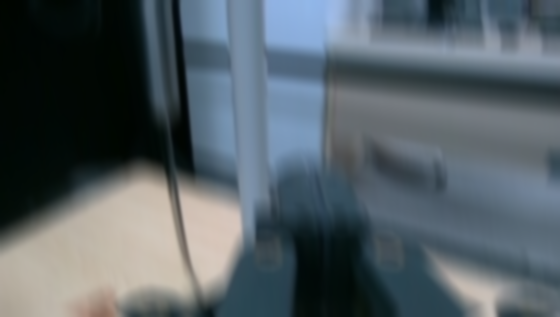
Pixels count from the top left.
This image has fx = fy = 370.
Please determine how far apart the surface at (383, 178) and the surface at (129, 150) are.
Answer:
approx. 128cm
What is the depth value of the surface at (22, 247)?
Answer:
approx. 53cm
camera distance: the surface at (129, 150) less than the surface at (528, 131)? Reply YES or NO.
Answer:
NO
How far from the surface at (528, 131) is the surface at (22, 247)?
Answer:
approx. 139cm
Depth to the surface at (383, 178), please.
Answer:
approx. 186cm
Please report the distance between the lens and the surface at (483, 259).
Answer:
approx. 133cm
